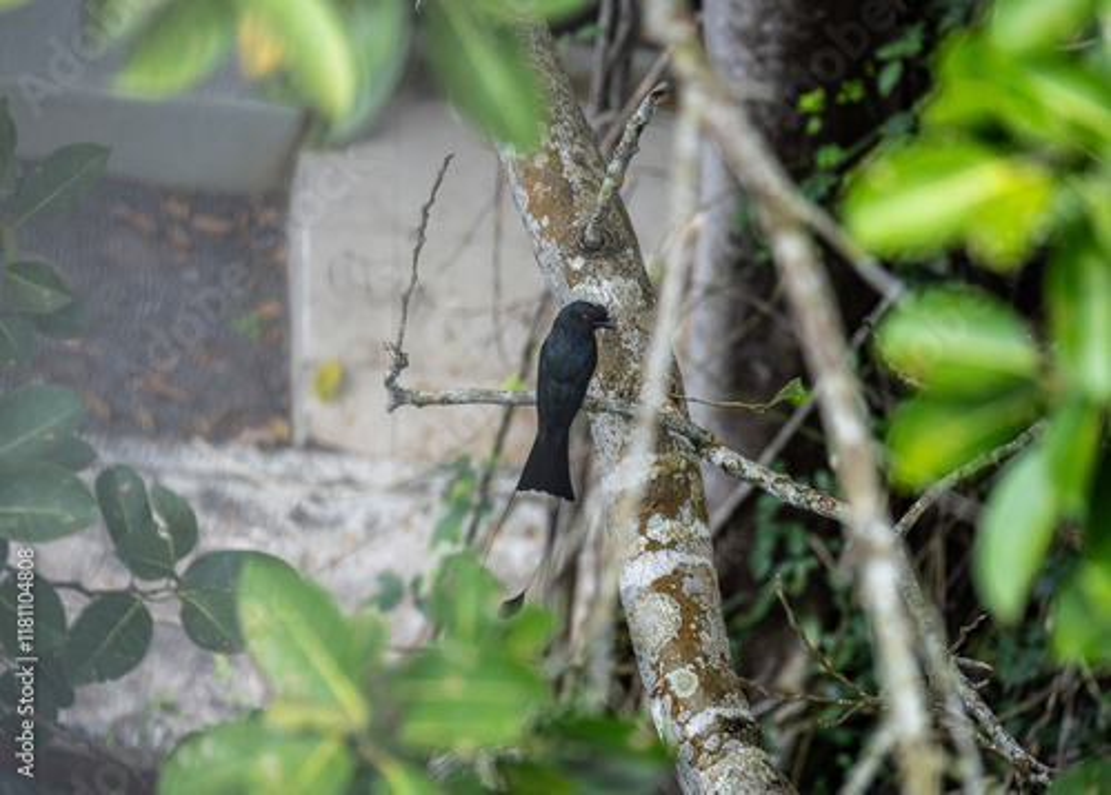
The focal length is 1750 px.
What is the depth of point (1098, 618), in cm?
164.5
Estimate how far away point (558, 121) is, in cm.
282.4
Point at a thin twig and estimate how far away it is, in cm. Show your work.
Position in the image: (672, 423)
Edge pixels: (387, 387), (849, 511)
Size in pixels = √((849 - 387)² + (511 - 387)²) = 478 px
Actual size ≈ 70.5 cm
Depth = focal length · actual size / size in pixels = 1750 · 70.5 / 478 = 258.1 cm
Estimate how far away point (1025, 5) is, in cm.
158.3
